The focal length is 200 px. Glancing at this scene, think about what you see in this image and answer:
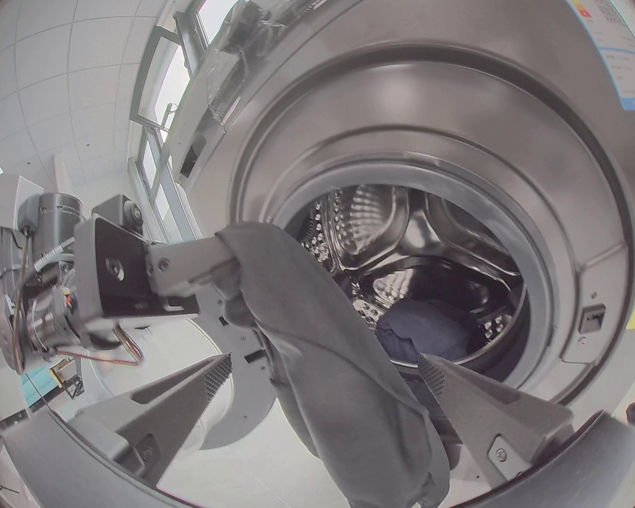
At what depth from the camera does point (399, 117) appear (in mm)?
109

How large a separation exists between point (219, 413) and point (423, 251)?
0.521 metres

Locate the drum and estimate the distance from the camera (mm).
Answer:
[381,221], 447 mm

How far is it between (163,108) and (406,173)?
2.651m

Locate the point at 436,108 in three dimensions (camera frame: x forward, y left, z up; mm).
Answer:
(93, -71, 87)

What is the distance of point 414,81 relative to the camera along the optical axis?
91mm

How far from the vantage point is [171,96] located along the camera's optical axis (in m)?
1.325

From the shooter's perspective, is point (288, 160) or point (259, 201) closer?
point (288, 160)

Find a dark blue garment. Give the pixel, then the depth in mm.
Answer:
(424, 330), 306 mm

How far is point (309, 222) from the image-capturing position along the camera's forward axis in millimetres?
257

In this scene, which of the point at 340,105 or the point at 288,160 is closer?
the point at 340,105

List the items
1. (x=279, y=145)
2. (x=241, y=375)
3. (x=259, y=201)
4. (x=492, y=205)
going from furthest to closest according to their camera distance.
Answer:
(x=241, y=375) > (x=259, y=201) > (x=279, y=145) > (x=492, y=205)

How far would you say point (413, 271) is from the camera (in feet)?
1.465

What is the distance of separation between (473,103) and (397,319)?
34.6 centimetres

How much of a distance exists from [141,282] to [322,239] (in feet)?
1.481

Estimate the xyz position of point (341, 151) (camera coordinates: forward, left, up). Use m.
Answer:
(0.138, -0.018, 0.076)

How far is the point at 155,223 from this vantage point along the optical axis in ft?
7.991

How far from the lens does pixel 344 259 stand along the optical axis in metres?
0.554

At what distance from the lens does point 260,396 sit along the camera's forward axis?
1.001 feet
